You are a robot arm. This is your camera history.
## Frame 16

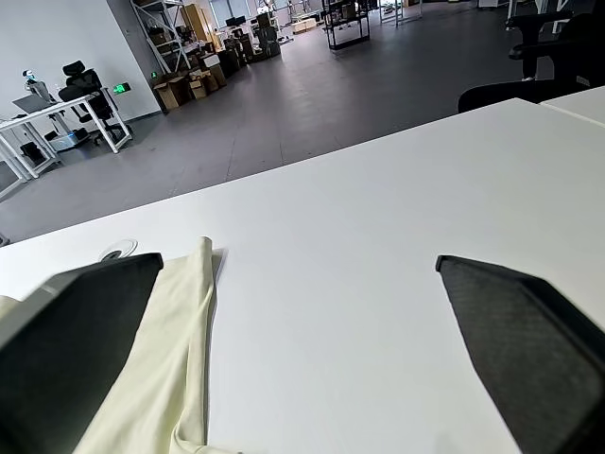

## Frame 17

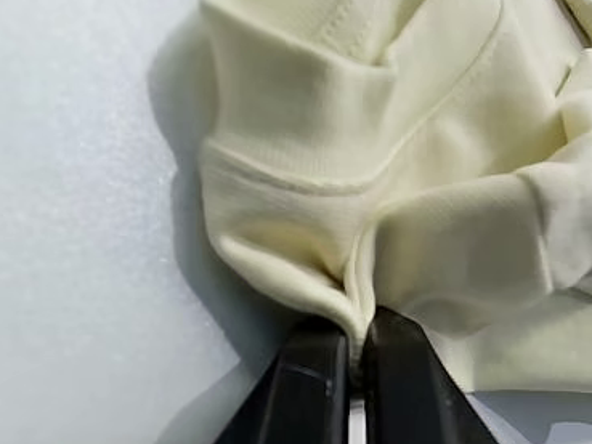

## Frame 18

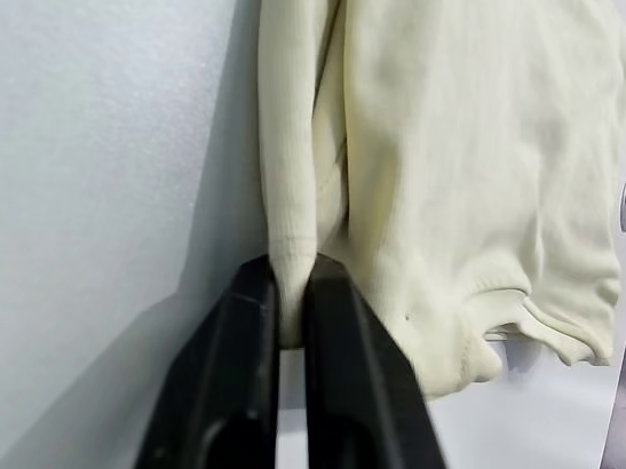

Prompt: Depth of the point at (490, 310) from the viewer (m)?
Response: 0.152

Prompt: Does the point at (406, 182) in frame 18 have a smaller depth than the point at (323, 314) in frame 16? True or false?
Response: True.

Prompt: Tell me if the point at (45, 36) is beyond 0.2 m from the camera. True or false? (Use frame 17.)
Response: False.

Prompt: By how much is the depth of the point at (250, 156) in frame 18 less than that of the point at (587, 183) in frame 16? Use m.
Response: 0.218

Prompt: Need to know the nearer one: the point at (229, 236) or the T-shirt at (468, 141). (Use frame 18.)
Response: point at (229, 236)

